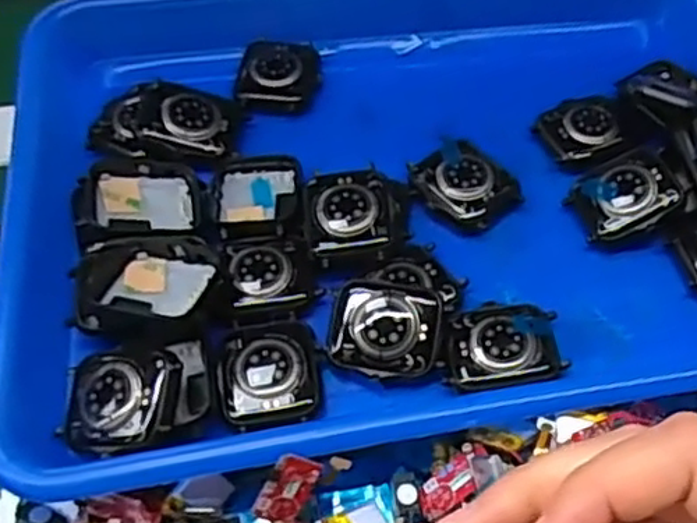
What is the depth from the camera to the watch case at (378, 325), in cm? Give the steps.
Opposite edges: (329, 331), (441, 331)
Real size across the line of sight ~ 4.2 cm
Apparent size = 441 - 329 = 112 px
Focal length ~ 830 px
Distance = focal length * real size / apparent size = 830 * 4.2 / 112 = 31.1 cm
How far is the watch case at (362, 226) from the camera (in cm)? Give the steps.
Opposite edges: (305, 220), (408, 220)
Real size across the line of sight ~ 4.2 cm
Apparent size = 408 - 305 = 103 px
Distance = focal length * real size / apparent size = 830 * 4.2 / 103 = 33.8 cm
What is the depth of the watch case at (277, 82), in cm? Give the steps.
Opposite edges: (235, 79), (321, 79)
Real size across the line of sight ~ 4.1 cm
Apparent size = 321 - 235 = 86 px
Distance = focal length * real size / apparent size = 830 * 4.1 / 86 = 39.6 cm
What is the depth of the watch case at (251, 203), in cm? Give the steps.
Opposite edges: (212, 198), (302, 198)
Real size across the line of sight ~ 3.8 cm
Apparent size = 302 - 212 = 90 px
Distance = focal length * real size / apparent size = 830 * 3.8 / 90 = 35.0 cm
